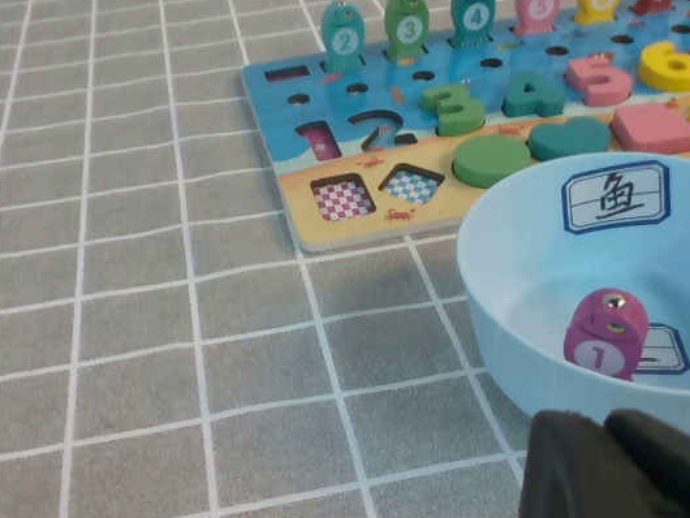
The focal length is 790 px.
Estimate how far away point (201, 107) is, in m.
0.448
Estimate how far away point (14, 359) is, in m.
0.310
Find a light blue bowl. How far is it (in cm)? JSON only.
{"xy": [560, 233], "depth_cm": 30.5}
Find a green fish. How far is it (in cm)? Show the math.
Position in the image: (406, 12)
Edge pixels: (384, 25), (428, 25)
Size in the image = 428 − 384 = 44 px
Actual size ≈ 2.5 cm
Distance = focal length × actual size / size in the image = 790 × 2.5 / 44 = 44.9 cm
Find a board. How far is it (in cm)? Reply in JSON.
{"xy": [361, 156], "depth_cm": 38.5}
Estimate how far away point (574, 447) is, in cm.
9.9
